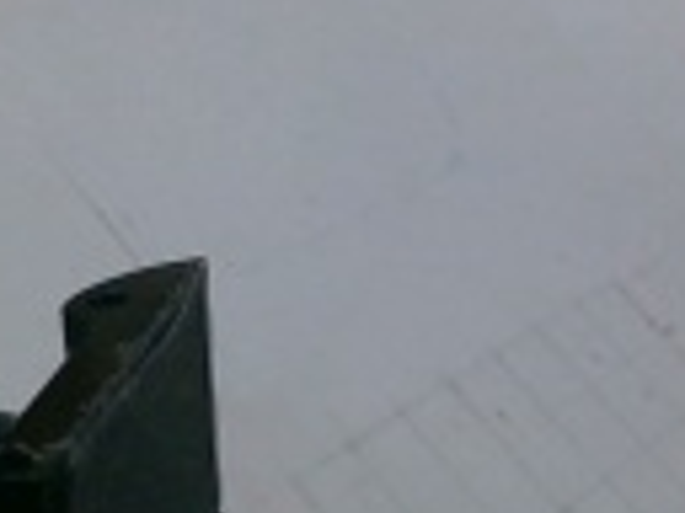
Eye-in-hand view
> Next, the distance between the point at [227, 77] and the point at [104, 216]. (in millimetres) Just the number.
75
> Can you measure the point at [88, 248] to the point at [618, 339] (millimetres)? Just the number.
162
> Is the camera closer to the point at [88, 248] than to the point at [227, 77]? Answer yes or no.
yes
